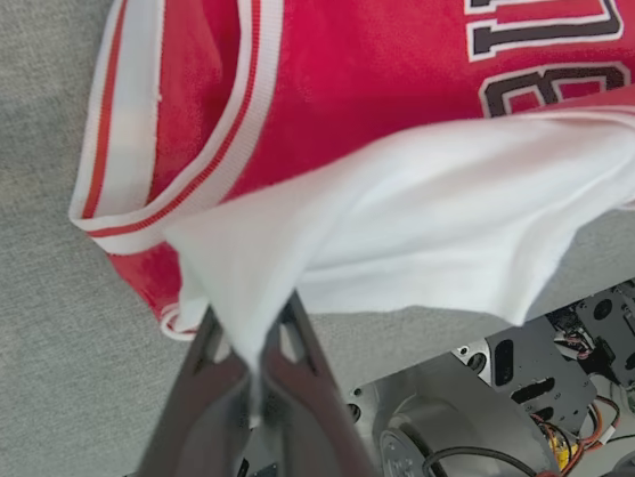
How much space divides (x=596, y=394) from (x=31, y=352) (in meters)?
0.730

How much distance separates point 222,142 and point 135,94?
30 mm

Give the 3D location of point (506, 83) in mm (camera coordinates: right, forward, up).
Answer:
(66, 210, 55)

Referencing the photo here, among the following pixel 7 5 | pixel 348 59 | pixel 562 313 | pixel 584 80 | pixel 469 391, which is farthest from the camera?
pixel 562 313

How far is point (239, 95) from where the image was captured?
168 millimetres

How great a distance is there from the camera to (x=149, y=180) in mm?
172

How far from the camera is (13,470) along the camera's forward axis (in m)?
0.204

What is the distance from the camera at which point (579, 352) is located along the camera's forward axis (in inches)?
26.91

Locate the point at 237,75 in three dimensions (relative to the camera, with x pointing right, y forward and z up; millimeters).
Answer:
(-24, 166, 49)

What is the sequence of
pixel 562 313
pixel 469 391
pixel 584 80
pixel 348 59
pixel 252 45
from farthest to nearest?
1. pixel 562 313
2. pixel 469 391
3. pixel 584 80
4. pixel 348 59
5. pixel 252 45

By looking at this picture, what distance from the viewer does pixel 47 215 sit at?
0.165m

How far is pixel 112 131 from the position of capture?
0.161 metres

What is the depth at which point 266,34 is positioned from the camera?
0.164m

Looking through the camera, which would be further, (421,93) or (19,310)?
(421,93)

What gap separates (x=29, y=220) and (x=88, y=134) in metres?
0.034

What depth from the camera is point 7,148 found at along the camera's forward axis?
15.3 cm

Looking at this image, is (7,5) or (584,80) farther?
(584,80)

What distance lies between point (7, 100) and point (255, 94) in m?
0.072

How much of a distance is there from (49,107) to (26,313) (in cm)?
7.1

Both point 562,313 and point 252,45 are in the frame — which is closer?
point 252,45

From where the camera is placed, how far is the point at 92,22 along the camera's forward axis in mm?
149

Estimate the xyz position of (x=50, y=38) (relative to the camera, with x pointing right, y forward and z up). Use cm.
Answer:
(-7.3, 14.6, 5.6)
